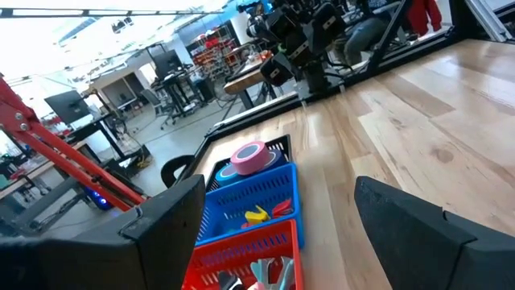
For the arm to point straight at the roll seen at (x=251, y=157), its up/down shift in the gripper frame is 0.10 m down.
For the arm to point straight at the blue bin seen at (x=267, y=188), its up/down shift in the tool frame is 0.14 m down.
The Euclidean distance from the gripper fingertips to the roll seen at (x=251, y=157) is 0.29 m.
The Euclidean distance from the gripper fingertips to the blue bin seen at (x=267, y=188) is 0.29 m.
